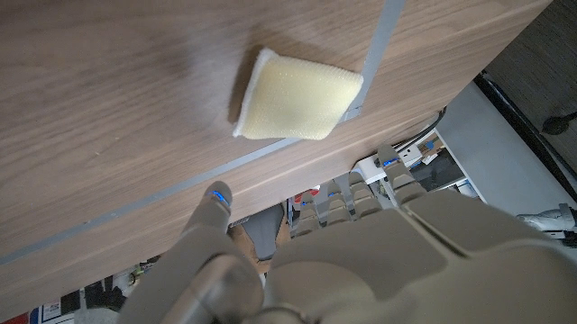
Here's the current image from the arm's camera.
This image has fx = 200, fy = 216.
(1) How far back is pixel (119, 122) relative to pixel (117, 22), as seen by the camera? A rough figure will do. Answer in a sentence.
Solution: Pixel (119, 122) sits 4 cm further back.
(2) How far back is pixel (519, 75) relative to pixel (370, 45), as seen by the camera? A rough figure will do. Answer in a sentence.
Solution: Pixel (519, 75) sits 96 cm further back.
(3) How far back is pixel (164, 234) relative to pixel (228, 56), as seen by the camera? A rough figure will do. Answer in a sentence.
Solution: Pixel (164, 234) sits 24 cm further back.
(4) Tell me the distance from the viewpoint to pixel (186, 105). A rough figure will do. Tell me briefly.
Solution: About 14 cm from the camera.
